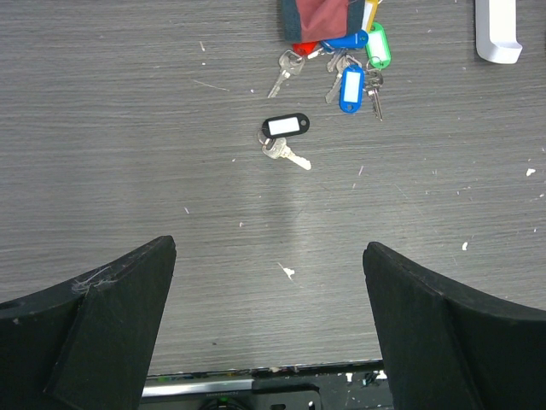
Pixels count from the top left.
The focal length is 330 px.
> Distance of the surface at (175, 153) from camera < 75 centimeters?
Yes.
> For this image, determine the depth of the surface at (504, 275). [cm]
35.5 centimeters.
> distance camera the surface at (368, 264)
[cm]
14.4 centimeters.
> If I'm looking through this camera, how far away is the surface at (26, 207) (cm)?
33.5 centimeters.
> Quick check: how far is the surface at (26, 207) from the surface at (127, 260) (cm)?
30.1 centimeters.
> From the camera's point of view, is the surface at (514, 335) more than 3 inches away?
No.
